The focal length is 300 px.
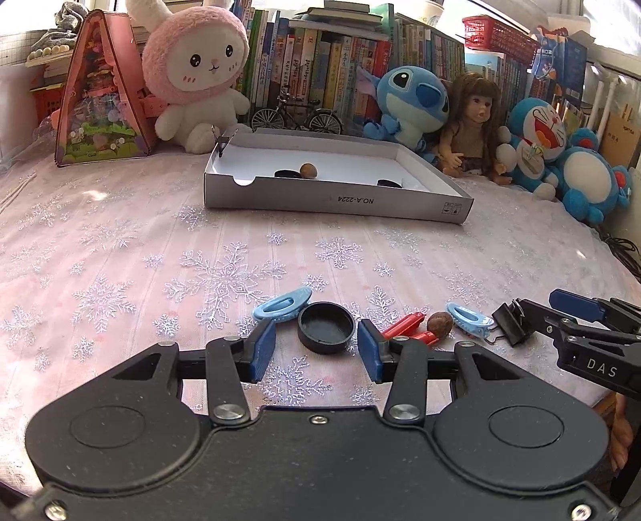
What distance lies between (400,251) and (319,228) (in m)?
0.077

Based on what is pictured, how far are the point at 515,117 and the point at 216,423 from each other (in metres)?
0.778

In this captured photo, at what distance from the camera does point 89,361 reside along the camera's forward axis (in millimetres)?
123

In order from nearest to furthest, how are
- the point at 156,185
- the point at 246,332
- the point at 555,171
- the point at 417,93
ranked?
1. the point at 246,332
2. the point at 156,185
3. the point at 417,93
4. the point at 555,171

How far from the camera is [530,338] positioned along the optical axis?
7.57 inches

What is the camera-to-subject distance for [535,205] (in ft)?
1.577

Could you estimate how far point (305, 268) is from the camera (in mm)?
227

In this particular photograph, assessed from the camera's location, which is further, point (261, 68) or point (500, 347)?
point (261, 68)

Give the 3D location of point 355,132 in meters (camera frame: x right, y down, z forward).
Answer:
(0.076, -0.245, 0.573)

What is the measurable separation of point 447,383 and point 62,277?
0.901 ft

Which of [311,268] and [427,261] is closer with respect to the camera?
[311,268]

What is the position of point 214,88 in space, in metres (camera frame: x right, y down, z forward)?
(-0.153, -0.242, 0.376)

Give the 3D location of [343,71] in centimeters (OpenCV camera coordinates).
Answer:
(5.2, -37.4, 53.5)

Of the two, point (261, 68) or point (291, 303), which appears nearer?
point (291, 303)

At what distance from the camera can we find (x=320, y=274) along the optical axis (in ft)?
0.738

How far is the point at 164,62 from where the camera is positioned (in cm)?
29.3

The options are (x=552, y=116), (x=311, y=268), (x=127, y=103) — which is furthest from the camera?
(x=552, y=116)

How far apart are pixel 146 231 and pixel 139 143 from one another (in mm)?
238

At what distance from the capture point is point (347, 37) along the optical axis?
49.1 centimetres

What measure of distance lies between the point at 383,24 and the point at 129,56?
1.652 feet

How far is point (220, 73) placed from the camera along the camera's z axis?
35.5 cm

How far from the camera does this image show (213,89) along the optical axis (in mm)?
376

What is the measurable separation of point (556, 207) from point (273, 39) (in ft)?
2.278
